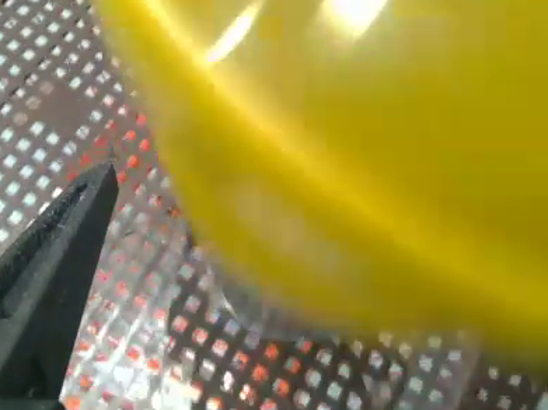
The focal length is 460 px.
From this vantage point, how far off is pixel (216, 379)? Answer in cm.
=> About 19.8 centimetres.
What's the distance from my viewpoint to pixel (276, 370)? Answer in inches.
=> Estimated at 7.9 inches.
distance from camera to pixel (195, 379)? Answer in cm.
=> It's 19.7 centimetres away.
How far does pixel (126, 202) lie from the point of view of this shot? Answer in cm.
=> Close to 21.2 centimetres.
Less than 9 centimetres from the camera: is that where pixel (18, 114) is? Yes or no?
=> no
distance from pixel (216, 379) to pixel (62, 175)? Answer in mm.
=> It's about 117 millimetres.
